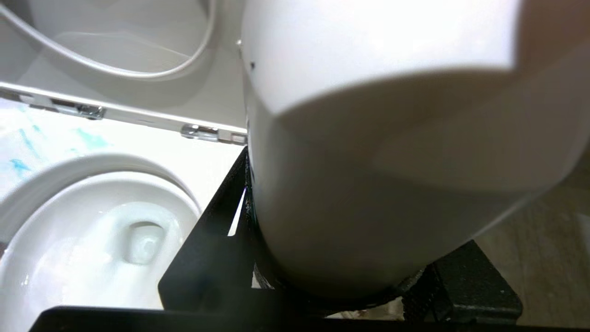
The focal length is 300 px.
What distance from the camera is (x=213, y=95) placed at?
388mm

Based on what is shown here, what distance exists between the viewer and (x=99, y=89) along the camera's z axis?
39.1 cm

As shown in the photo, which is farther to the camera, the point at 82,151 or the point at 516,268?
the point at 516,268

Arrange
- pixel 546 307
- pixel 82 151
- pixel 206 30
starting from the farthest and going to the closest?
pixel 546 307
pixel 82 151
pixel 206 30

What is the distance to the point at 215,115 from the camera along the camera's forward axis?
16.60 inches

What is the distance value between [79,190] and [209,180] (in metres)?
0.21

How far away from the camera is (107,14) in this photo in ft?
1.02

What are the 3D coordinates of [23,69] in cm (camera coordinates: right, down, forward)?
(-35.0, -12.3, 37.6)

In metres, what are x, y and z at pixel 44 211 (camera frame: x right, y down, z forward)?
(-0.369, 0.066, 0.427)

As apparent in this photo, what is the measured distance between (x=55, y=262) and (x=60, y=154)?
17.2 centimetres

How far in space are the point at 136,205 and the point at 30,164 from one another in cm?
17.0

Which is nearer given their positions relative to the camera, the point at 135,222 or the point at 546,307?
the point at 135,222

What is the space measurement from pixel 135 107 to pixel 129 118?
1.36 inches

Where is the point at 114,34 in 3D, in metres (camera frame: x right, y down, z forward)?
(-0.205, -0.148, 0.330)

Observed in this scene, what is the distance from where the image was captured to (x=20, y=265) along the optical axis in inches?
16.14

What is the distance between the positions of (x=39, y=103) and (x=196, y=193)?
259 millimetres

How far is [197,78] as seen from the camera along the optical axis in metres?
0.36

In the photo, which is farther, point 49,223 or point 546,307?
point 546,307

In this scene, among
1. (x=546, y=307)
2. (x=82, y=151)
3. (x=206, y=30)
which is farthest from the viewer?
(x=546, y=307)

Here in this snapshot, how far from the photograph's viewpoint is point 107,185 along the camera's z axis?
0.48 metres

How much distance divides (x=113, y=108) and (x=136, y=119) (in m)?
0.03

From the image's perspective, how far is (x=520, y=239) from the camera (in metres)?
0.91

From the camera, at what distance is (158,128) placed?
0.46m
